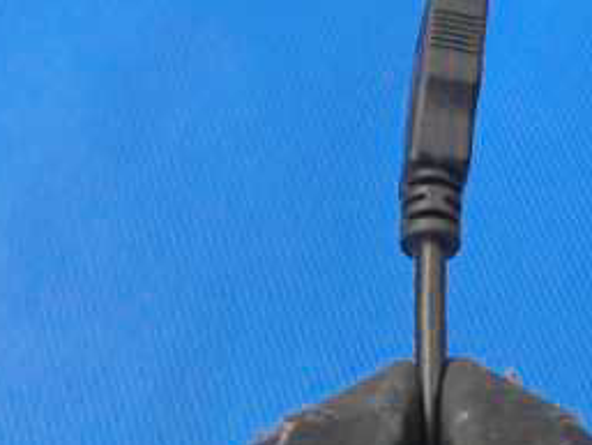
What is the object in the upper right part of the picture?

It is a black molded cable connector.

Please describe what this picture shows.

A black cable with a molded connector is held upright between two dark gripper fingers against a blue woven-looking surface.

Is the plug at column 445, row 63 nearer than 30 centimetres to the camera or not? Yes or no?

yes

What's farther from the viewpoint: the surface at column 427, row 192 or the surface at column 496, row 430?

the surface at column 427, row 192

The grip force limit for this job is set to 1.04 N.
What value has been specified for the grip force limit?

The grip force limit is 1.04 N.

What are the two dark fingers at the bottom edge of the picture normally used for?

They are normally used for grasping and holding objects.

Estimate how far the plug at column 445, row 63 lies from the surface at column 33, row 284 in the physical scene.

approximately 10.5 centimetres

